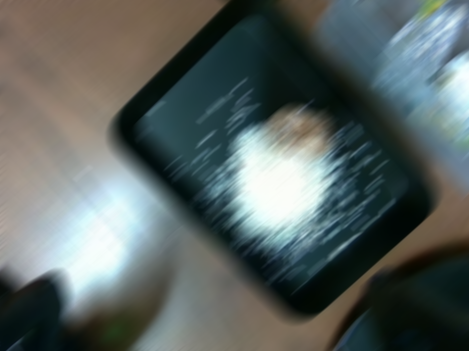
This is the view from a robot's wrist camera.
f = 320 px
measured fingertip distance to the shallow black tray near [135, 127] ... 25 cm.
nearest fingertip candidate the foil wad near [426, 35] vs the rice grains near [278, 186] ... The rice grains.
